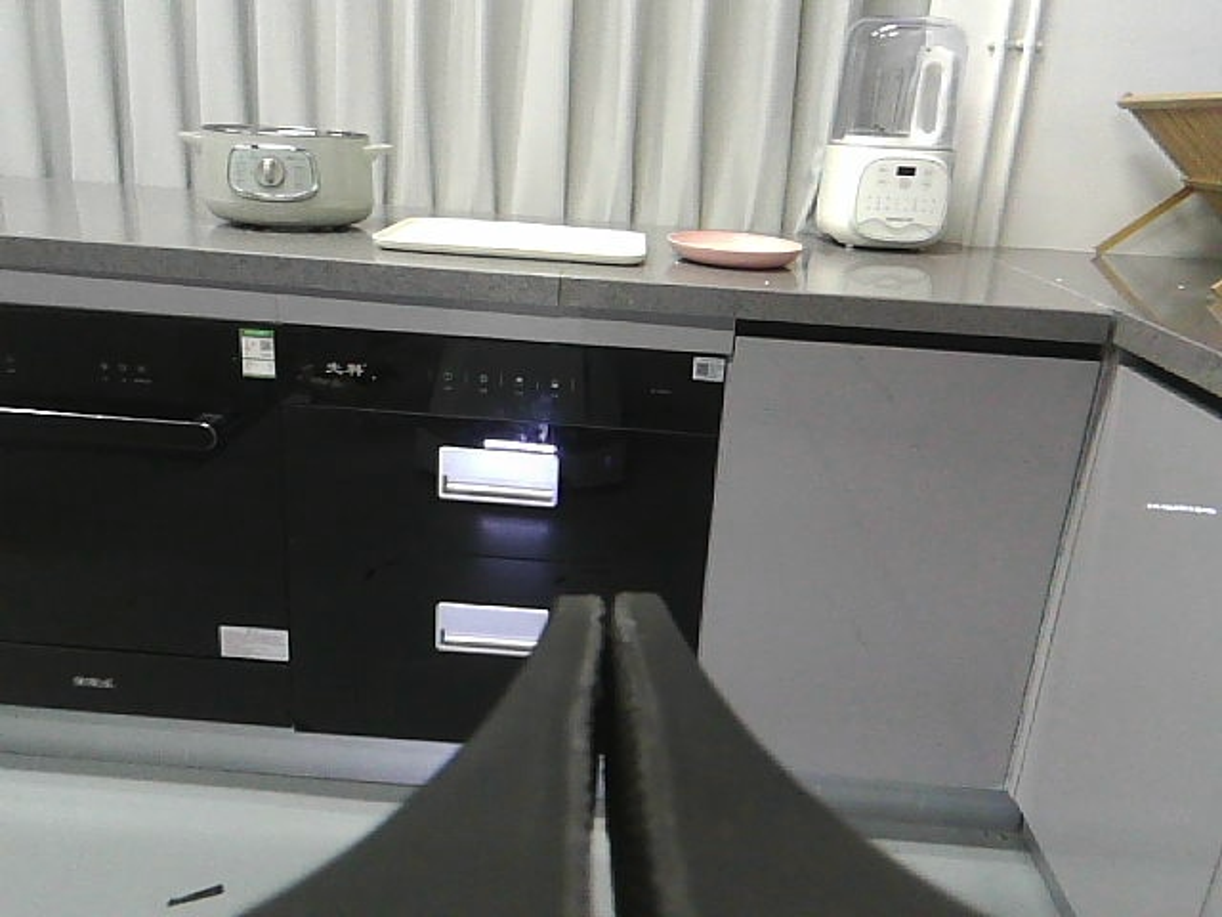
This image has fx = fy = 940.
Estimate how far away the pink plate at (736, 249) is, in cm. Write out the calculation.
Physical span ≈ 17.5 cm
Edge pixels: (672, 244), (798, 254)
Span in the image = sqrt((798 - 672)^2 + (254 - 244)^2) = 126 px
Depth = focal length * physical span / span in the image = 940 * 17.5 / 126 = 130.6 cm
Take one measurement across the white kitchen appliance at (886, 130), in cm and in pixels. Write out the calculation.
Physical span ≈ 21.5 cm
Edge pixels: (833, 124), (951, 138)
Span in the image = sqrt((951 - 833)^2 + (138 - 124)^2) = 119 px
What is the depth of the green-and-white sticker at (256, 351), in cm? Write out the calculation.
Physical span ≈ 6.3 cm
Edge pixels: (256, 329), (256, 377)
Span in the image = 377 - 329 = 48 px
Depth = focal length * physical span / span in the image = 940 * 6.3 / 48 = 123.4 cm
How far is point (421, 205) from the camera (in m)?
1.797
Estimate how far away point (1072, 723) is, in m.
1.224
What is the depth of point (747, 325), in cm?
120.3
